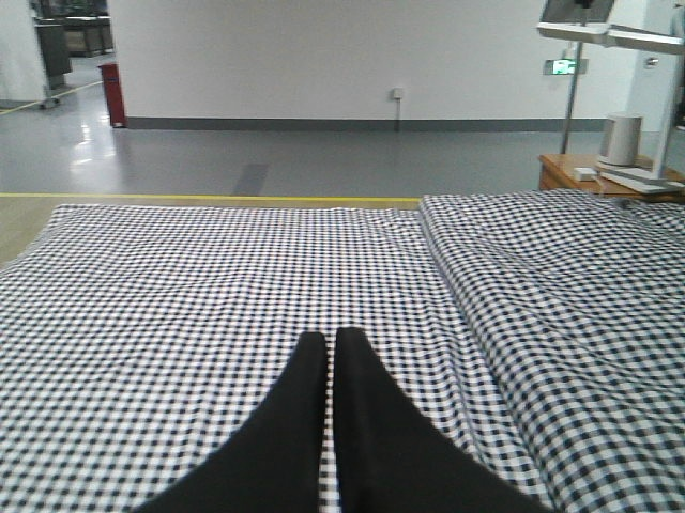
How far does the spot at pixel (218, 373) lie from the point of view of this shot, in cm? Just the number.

81.8

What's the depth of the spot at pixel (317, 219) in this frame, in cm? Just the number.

144.4

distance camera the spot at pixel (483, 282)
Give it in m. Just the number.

0.968

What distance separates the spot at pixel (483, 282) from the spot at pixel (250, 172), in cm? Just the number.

292.9

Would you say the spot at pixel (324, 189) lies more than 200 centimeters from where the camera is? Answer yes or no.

yes

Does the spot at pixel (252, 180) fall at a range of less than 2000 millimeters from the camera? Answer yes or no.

no

